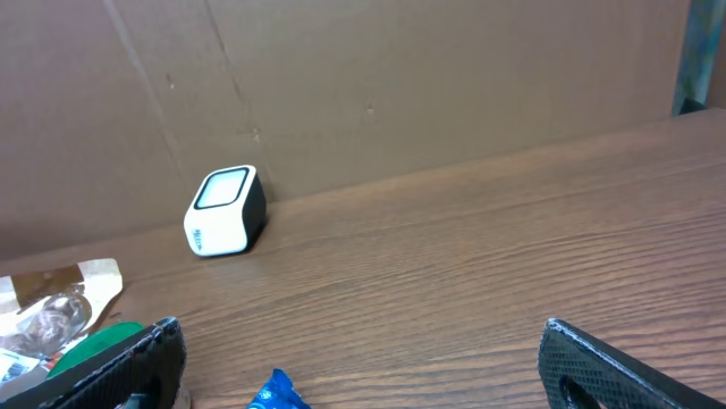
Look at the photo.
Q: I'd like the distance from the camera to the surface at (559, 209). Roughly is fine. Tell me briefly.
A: The estimated depth of the surface at (559, 209) from the camera is 17in.
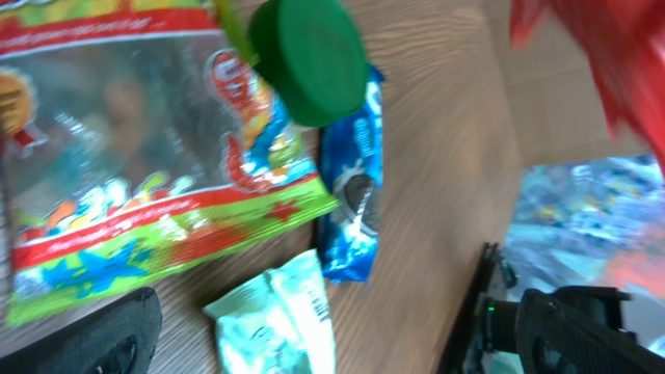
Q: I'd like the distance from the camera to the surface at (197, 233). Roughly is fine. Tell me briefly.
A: The estimated depth of the surface at (197, 233) from the camera is 6in.
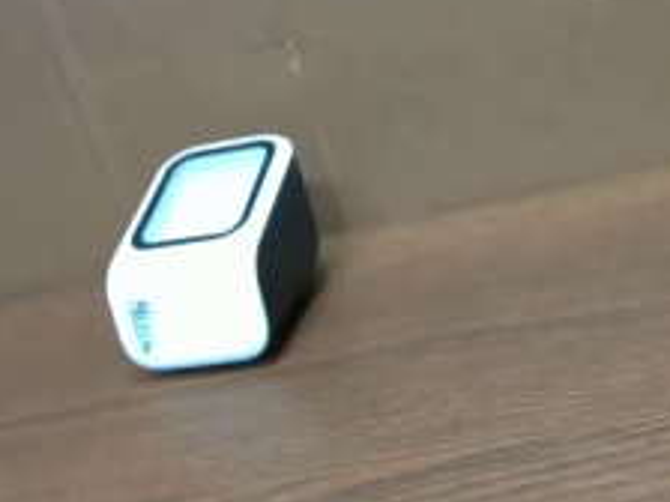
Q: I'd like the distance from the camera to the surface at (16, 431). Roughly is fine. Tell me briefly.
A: The estimated depth of the surface at (16, 431) from the camera is 22in.
